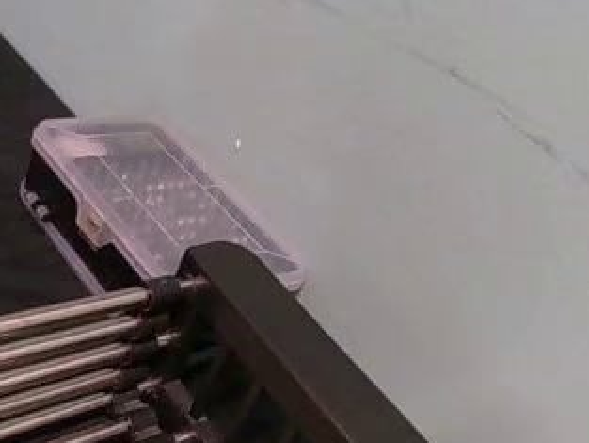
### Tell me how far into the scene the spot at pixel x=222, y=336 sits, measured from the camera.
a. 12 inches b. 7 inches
a

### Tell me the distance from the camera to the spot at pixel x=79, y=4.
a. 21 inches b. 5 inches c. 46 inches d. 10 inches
a

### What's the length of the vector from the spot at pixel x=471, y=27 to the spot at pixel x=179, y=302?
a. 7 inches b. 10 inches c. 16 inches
a

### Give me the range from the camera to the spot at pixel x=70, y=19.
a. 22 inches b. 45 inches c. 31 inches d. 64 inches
a

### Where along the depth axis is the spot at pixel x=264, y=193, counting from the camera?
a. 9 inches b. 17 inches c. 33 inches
b

